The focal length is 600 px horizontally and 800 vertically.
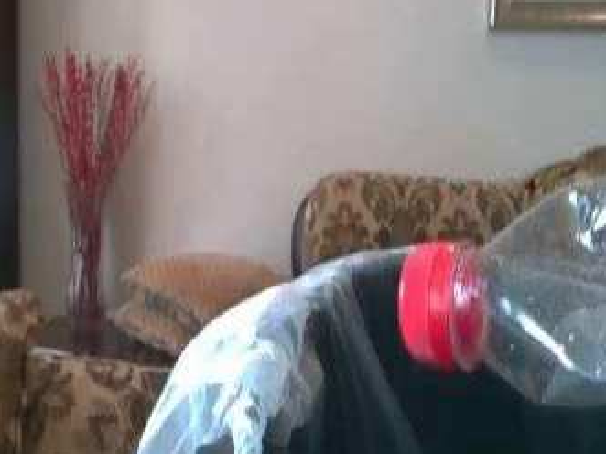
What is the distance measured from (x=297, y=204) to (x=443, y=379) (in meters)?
2.022

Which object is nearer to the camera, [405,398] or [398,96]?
[405,398]

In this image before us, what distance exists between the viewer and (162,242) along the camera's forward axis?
89.98 inches

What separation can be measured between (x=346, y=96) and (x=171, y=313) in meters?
0.949

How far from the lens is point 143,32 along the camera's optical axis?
2277mm

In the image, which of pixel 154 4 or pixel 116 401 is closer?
pixel 116 401

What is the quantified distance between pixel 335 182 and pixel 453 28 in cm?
66.7

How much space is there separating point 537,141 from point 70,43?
1787 mm

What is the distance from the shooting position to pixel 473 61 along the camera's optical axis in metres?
2.310

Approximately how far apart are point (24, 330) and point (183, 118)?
1.475 m

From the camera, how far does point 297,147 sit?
7.539 ft

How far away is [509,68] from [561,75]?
178 mm

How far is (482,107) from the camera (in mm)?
2315

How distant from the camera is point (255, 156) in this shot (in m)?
2.294

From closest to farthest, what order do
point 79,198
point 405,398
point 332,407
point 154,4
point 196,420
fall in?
point 196,420, point 332,407, point 405,398, point 79,198, point 154,4

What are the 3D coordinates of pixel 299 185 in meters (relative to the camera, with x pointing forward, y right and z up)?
(2.298, -0.025, 0.118)

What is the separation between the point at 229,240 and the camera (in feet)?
7.527

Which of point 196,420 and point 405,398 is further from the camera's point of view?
point 405,398

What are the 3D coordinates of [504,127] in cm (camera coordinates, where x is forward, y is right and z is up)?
(231.8, 71.6, 27.1)

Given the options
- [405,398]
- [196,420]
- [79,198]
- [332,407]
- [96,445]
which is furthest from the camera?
[79,198]

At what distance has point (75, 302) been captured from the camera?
2.067 metres

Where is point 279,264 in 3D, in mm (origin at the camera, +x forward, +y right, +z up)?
(2288, -101, -106)

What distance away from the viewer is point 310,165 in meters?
2.300
